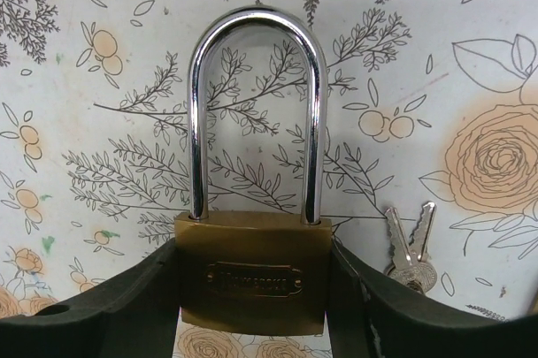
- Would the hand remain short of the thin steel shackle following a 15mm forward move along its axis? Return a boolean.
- True
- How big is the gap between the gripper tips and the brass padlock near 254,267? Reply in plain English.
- My estimate: 21mm.
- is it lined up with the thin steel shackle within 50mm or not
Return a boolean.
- False
